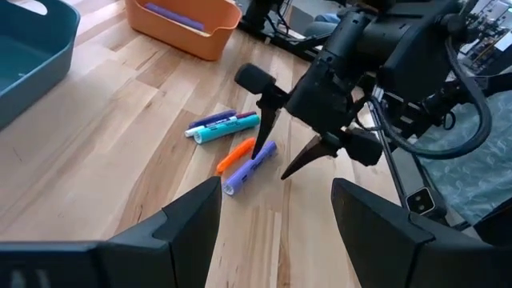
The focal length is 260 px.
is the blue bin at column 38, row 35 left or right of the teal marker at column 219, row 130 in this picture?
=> left
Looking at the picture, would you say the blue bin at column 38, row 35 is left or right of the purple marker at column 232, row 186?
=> left
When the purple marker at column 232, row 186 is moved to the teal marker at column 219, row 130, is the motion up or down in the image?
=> up
